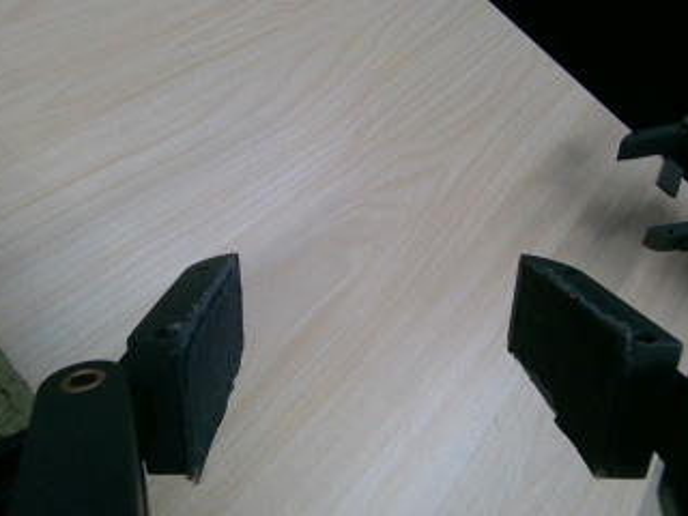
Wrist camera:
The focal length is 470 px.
> Is the surface at column 437, row 117 more than 20 centimetres from where the picture was taken? Format: JSON
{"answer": true}
> Need depth of the surface at column 248, row 26 from the camera. Give it in cm. Format: JSON
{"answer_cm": 34.5}
> Tell me which of the surface at column 450, row 379 and the surface at column 478, row 246 sits nearer to the lens. Format: JSON
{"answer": "surface at column 450, row 379"}
> What depth would a depth sensor at the camera report for the surface at column 422, row 357? Give it in cm. Format: JSON
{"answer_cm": 28.0}
